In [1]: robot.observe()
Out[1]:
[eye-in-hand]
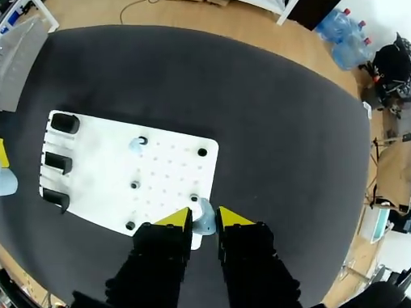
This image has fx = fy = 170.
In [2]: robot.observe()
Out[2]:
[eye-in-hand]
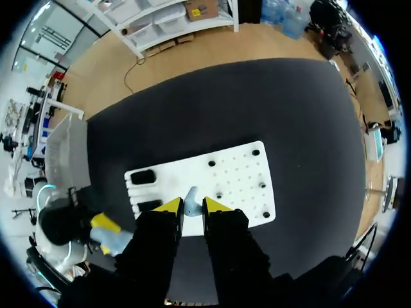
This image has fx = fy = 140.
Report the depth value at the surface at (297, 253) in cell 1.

It's roughly 24 cm from the lens.

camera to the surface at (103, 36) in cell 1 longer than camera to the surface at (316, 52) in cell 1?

No

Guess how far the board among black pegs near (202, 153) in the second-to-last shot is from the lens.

It's 22 cm away.

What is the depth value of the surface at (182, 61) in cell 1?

Around 24 cm.

